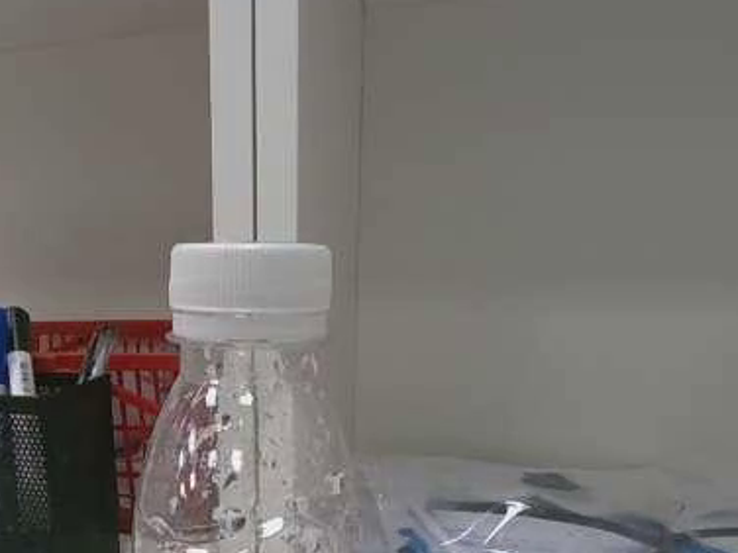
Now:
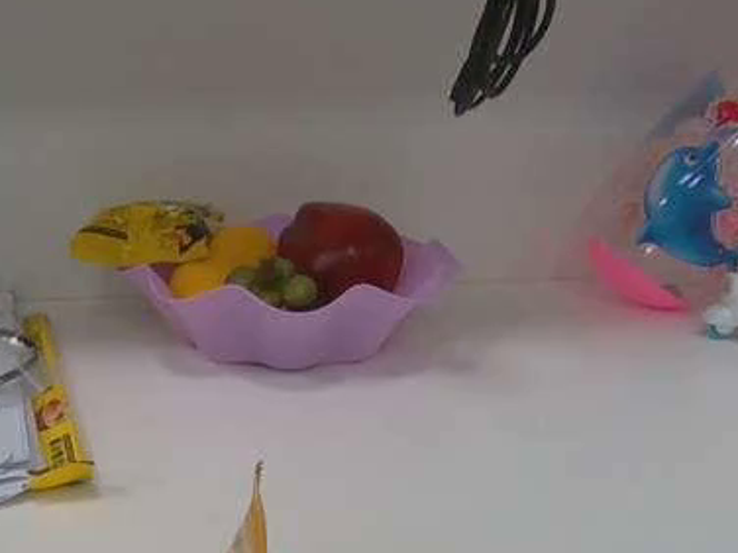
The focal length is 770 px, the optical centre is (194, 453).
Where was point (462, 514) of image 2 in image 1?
out of view
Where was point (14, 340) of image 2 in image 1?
out of view
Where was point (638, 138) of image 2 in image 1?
out of view
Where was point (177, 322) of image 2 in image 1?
out of view
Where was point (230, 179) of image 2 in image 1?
out of view
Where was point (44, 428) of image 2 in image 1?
out of view
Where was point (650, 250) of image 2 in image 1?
out of view
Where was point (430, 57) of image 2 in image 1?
out of view
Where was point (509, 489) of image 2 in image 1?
out of view
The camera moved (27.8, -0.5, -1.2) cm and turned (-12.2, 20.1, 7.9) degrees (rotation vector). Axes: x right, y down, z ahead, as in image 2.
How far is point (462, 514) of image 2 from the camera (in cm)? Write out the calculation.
In image 1: out of view, so can't triangulate
Estimated depth ~ 33.0 cm
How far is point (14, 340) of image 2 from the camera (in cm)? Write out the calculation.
In image 1: out of view, so can't triangulate
Estimated depth ~ 45.5 cm
